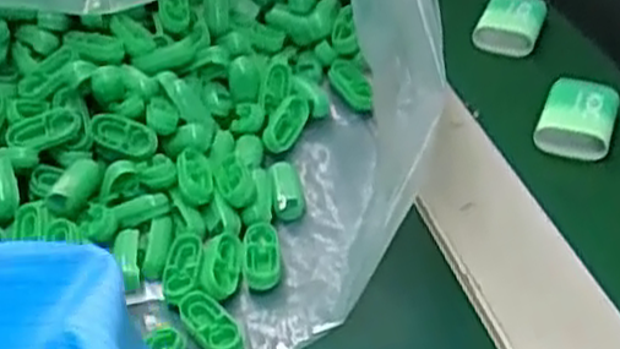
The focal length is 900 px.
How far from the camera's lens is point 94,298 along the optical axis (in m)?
0.231

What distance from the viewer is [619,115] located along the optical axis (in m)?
0.465

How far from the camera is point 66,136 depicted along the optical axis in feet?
1.357

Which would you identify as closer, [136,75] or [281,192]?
[281,192]

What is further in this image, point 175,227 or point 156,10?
point 156,10

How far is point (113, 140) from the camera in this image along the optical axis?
41.8 cm

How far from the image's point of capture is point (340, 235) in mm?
399

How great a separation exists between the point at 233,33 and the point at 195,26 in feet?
0.069

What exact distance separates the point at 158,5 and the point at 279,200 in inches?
5.38

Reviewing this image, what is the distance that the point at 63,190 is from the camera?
0.393m

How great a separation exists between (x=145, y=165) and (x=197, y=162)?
0.95 inches

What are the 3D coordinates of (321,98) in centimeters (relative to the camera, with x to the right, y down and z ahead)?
(0.6, -4.0, 47.1)

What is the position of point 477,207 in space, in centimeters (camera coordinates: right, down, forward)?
(7.5, 1.5, 41.0)

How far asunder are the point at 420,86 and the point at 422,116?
0.013 m

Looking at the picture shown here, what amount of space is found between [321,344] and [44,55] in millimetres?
206

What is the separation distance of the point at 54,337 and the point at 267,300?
16.4 centimetres

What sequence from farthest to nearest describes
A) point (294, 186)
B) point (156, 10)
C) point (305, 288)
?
point (156, 10), point (294, 186), point (305, 288)

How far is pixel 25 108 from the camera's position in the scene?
0.418m

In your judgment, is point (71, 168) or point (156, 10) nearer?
point (71, 168)

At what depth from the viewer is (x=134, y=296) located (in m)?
0.367

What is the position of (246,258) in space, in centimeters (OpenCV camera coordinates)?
(-2.7, 3.6, 38.1)

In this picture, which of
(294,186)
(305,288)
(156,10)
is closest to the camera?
(305,288)

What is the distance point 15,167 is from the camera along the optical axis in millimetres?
409
